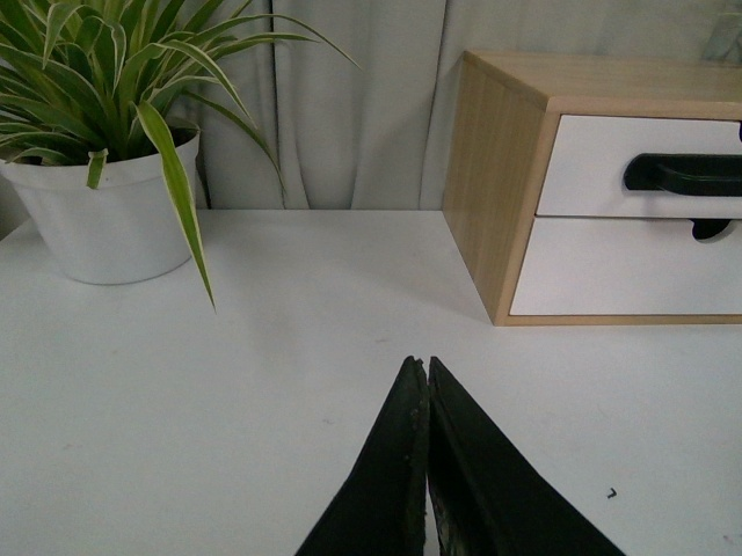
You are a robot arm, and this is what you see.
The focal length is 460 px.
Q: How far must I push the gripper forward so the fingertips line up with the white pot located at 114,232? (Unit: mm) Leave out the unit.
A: 319
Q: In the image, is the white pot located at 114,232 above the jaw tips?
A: yes
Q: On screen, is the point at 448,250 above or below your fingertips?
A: above
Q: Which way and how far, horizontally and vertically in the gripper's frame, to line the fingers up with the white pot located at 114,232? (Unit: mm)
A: left by 250 / down by 106
